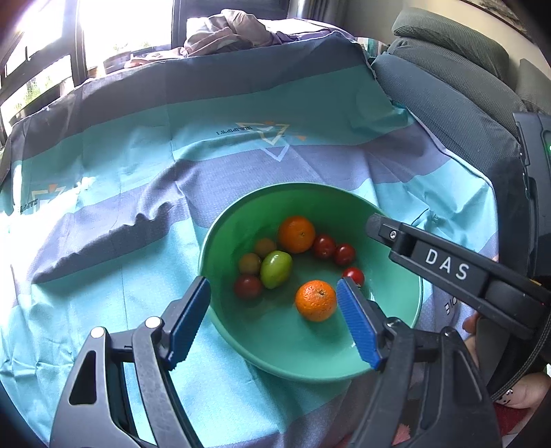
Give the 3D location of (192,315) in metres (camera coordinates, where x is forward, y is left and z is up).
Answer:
(0.086, 0.039, -0.042)

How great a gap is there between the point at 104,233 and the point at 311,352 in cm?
28.9

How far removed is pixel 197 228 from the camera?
0.251 m

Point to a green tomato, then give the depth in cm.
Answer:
(276, 269), 21.3 cm

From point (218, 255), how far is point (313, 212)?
0.125m

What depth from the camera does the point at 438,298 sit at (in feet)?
0.780

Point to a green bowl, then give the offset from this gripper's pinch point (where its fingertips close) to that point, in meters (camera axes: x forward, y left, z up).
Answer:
(220,234), offset (0.063, 0.052, 0.027)

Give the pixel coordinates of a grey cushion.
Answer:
[448,79]

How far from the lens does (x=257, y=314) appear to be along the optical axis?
0.204m

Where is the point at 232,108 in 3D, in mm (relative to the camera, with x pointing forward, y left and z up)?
(488, 115, 308)

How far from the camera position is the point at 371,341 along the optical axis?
65 millimetres

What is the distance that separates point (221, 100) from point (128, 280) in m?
0.485

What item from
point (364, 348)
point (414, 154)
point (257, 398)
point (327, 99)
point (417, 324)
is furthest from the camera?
point (327, 99)

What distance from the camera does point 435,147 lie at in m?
0.442

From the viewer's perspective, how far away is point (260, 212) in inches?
9.30

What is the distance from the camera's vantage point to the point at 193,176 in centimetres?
33.2

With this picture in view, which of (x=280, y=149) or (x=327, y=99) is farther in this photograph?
(x=327, y=99)

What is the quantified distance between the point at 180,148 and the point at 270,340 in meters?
0.373

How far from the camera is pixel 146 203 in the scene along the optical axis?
255 mm

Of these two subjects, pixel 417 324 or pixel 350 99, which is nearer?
pixel 417 324
